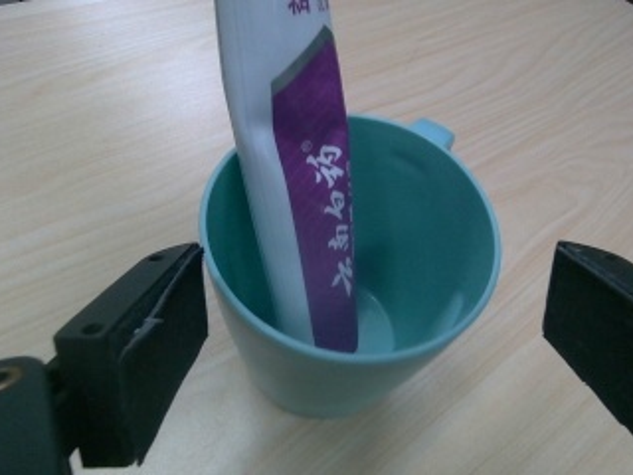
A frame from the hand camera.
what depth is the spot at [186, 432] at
about 18.0 cm
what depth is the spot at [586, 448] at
about 19.1 cm
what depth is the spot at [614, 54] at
about 39.1 cm
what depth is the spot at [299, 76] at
about 11.7 cm
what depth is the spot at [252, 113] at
about 11.7 cm
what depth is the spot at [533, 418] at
about 19.7 cm
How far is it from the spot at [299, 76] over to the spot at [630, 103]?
about 35.8 cm
